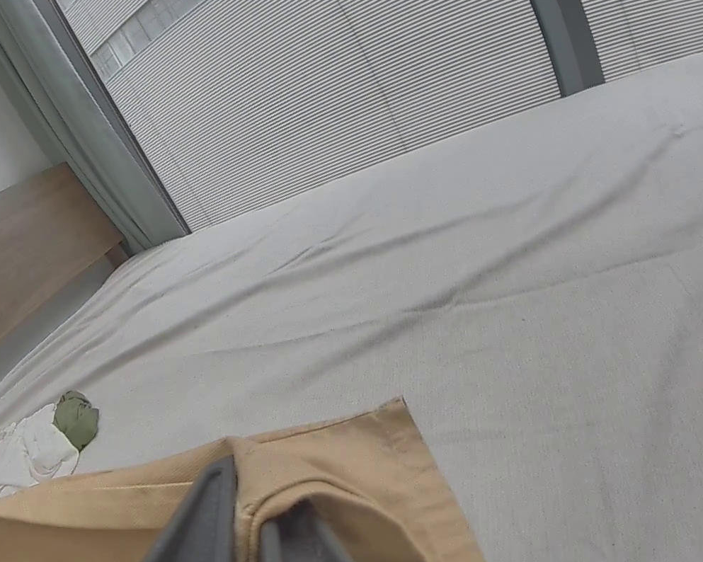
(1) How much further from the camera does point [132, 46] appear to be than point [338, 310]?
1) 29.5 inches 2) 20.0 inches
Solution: 2
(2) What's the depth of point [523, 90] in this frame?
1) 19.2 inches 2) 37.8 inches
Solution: 2
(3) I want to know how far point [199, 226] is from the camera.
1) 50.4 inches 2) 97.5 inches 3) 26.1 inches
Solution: 1
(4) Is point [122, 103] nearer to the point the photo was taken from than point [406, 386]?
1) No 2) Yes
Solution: 1
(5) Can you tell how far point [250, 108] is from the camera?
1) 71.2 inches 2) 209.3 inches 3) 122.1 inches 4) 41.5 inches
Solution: 4
